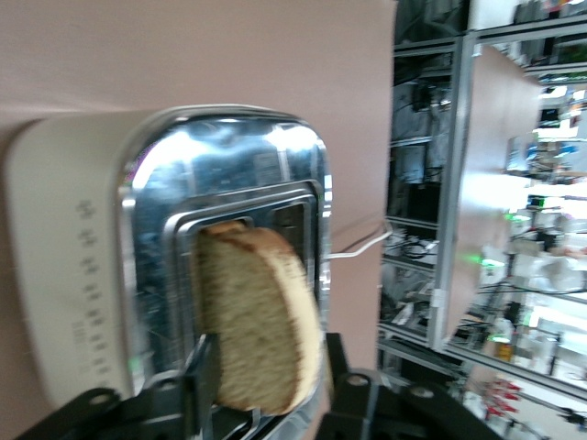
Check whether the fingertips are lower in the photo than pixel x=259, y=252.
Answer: Yes
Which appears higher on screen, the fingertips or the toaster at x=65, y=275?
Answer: The toaster at x=65, y=275
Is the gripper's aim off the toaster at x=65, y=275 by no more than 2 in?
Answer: No
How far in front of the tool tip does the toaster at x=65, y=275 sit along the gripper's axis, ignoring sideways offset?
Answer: 2.9 cm
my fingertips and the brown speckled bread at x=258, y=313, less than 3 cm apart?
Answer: Yes
